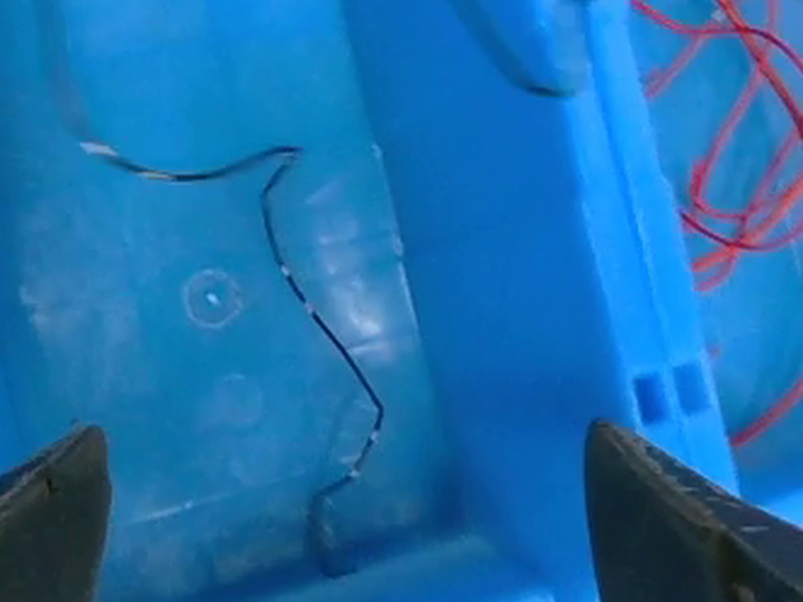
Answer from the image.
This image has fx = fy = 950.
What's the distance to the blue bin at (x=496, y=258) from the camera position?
around 247 mm

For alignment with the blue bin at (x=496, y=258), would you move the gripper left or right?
right

